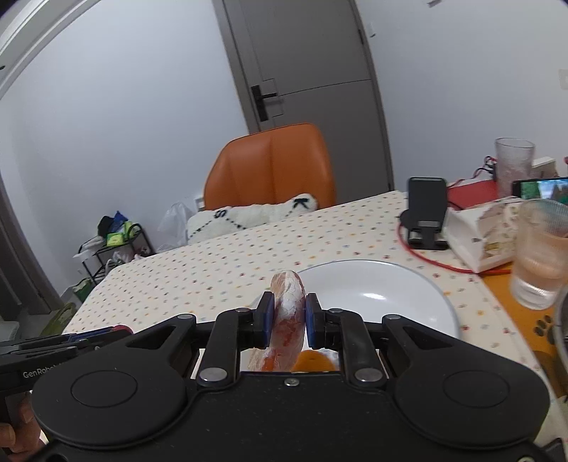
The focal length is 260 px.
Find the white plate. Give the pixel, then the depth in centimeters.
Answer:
[376, 288], 27.1 centimeters

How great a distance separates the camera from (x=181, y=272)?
45.6 centimetres

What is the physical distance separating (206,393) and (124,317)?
0.424 m

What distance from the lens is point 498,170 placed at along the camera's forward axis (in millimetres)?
326

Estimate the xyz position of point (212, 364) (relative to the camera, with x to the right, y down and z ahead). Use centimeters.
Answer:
(-2.0, 3.3, 6.0)

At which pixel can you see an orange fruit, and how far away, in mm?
(314,361), 190 mm

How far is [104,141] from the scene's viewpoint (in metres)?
1.470

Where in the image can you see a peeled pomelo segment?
[288, 312]

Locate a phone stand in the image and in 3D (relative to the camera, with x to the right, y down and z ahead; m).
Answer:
(426, 212), at (0.193, -0.032, 0.349)

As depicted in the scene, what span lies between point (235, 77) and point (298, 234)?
1.384 meters

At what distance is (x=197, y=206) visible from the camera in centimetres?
172.4

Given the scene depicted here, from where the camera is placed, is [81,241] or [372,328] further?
[81,241]

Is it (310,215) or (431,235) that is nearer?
(431,235)

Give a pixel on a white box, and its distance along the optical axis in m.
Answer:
(479, 234), 0.240 m

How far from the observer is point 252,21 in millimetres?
1230

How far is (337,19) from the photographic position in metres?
1.248

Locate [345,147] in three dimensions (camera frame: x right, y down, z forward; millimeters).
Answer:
(347, -568, 1641)

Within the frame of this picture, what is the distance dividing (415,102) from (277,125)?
2.747ft

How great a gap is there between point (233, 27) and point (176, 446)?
1.815 metres

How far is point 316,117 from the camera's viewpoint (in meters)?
1.546

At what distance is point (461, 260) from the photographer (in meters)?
0.289

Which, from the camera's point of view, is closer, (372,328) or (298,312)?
(372,328)
